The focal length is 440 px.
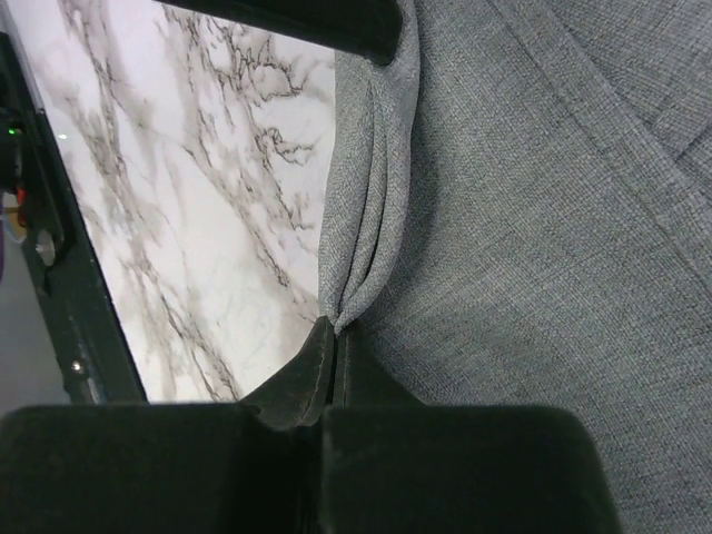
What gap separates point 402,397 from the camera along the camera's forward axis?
0.08 metres

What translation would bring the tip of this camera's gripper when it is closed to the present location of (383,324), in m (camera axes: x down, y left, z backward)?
(0.000, -0.015, -0.007)

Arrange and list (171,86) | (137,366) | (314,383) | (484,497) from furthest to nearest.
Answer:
(137,366), (171,86), (314,383), (484,497)

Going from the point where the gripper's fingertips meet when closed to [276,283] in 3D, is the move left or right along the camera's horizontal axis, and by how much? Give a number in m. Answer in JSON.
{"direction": "left", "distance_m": 0.032}

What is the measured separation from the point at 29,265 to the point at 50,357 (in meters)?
0.09

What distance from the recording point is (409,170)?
0.14m

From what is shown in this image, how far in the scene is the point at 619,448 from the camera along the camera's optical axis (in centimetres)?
11.9

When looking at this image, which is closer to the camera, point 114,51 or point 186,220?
point 186,220

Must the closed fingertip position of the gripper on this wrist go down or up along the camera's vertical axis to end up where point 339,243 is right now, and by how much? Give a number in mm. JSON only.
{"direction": "up", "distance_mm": 28}

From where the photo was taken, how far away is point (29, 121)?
0.35 metres

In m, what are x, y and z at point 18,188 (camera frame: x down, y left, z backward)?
(-0.068, 0.285, -0.361)

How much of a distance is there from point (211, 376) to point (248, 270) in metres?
0.07

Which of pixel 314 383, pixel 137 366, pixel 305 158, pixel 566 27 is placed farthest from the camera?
pixel 137 366

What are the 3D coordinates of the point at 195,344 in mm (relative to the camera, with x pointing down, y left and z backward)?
(43, 95, -252)

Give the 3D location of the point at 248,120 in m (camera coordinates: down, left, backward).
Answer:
(-0.068, 0.050, -0.198)

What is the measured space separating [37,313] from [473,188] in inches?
17.32

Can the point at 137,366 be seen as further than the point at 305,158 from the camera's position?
Yes

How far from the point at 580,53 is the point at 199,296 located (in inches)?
8.19

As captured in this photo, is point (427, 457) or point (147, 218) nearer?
point (427, 457)

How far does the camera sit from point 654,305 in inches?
4.39

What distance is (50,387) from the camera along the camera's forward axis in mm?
413

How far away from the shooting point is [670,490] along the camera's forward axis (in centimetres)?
11.3

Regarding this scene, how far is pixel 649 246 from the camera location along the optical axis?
0.364ft

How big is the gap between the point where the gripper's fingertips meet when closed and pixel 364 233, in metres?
0.03

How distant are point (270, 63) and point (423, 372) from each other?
14.1 centimetres

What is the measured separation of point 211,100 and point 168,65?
4.3 centimetres

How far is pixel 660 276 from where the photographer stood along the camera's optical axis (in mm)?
110
